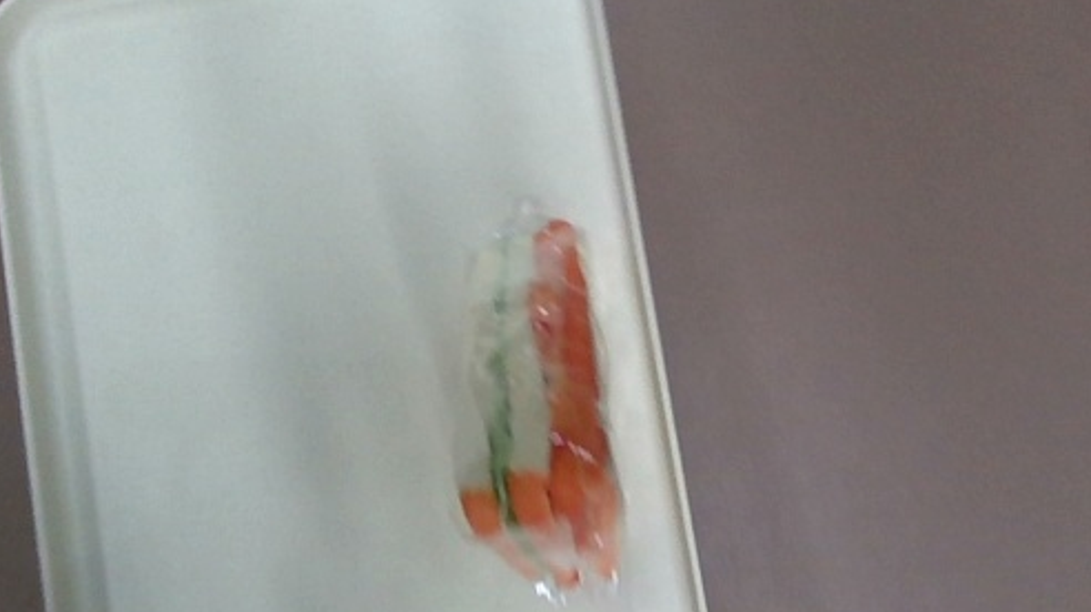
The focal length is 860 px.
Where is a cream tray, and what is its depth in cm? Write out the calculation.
Position in the image: (245, 296)
Edges: (26, 441), (659, 339)
Apparent size = sqrt((659 - 26)^2 + (441 - 339)^2) = 641 px
True size ≈ 26.7 cm
Depth = focal length * true size / apparent size = 860 * 26.7 / 641 = 35.8 cm
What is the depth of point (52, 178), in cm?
36.6
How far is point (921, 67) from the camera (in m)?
0.38
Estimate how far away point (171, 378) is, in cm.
36.1
